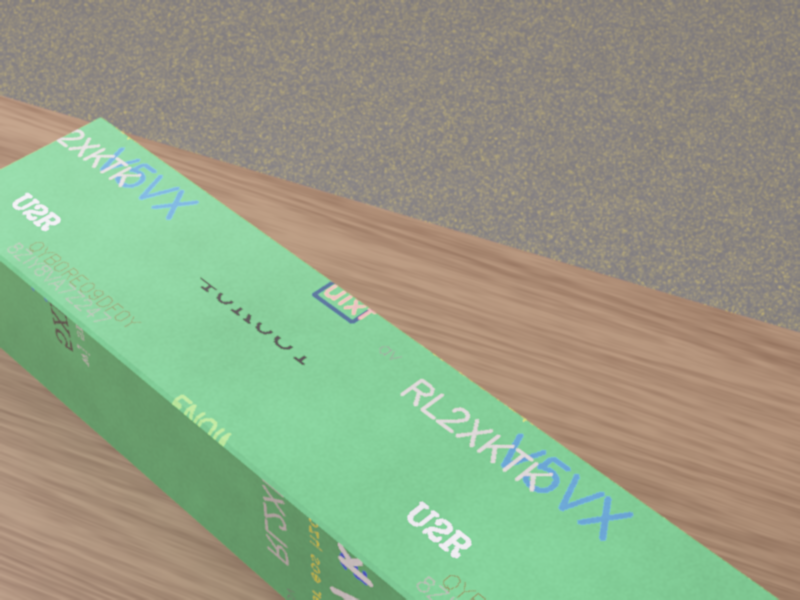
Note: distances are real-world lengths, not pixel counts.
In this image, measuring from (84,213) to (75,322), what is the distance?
0.116 feet

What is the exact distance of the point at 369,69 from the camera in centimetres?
187.2

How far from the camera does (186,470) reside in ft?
1.084

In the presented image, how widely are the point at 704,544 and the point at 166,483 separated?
0.118m

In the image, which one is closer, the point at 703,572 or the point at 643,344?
the point at 703,572

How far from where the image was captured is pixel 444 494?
0.301 metres

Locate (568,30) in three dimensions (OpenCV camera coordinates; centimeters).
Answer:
(20.8, -33.3, 193.7)

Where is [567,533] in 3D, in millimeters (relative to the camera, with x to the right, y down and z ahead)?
(31, 44, 294)

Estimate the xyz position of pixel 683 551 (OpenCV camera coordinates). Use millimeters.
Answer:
(53, 47, 291)

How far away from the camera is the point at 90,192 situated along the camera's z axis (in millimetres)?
366

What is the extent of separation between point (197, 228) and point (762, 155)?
4.857ft

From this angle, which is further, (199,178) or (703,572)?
(199,178)

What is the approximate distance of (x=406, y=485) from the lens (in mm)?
302

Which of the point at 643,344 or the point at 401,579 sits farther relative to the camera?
the point at 643,344

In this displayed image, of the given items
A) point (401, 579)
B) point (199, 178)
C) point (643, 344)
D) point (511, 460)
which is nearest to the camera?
point (401, 579)

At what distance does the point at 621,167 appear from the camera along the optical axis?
174.0 cm

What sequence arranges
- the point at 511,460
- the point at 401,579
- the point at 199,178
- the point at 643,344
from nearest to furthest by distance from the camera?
the point at 401,579
the point at 511,460
the point at 643,344
the point at 199,178

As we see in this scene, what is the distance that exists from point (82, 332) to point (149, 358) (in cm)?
1.8

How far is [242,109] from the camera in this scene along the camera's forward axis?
1812 mm

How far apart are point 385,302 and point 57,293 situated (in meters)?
0.088

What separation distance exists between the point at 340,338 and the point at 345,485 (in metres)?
0.040

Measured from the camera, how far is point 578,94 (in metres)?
1.840

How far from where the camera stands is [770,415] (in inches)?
14.39
